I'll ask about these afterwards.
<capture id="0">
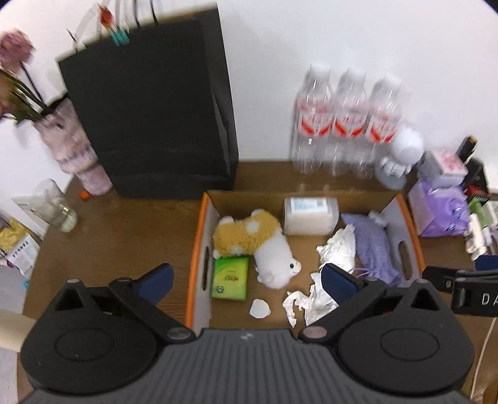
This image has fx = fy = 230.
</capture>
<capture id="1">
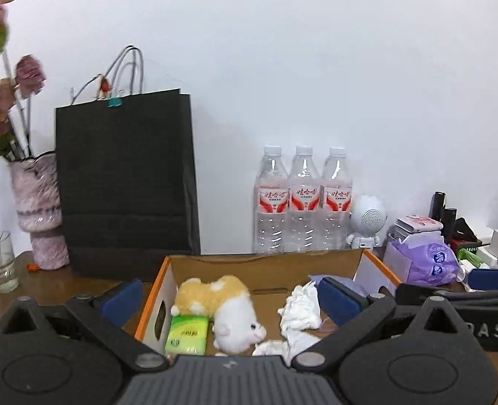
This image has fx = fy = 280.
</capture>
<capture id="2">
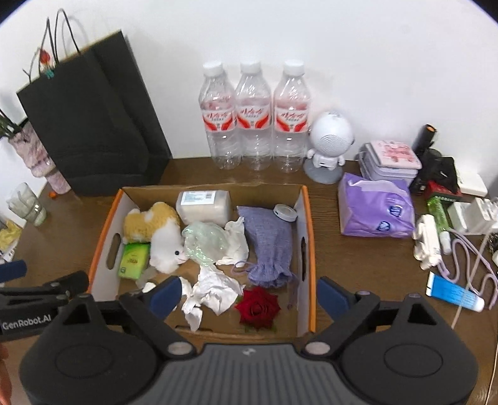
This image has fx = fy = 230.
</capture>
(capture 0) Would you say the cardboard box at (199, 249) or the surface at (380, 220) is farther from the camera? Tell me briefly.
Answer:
The surface at (380, 220) is further.
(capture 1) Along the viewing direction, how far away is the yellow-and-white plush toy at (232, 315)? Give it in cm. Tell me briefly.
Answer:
It's roughly 31.0 cm from the lens.
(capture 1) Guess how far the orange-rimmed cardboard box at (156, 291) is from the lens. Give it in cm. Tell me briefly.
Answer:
About 31.2 cm from the camera.
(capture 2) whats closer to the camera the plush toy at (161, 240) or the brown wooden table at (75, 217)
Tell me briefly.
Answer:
Going with the plush toy.
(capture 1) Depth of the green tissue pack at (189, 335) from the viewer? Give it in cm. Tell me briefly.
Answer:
The depth is 30.1 cm.
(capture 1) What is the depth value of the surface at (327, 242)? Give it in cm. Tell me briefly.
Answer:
Roughly 52.9 cm.
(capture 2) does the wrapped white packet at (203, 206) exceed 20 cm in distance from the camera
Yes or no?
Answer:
yes
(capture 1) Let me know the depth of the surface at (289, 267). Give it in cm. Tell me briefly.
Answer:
The camera is 42.3 cm from the surface at (289, 267).
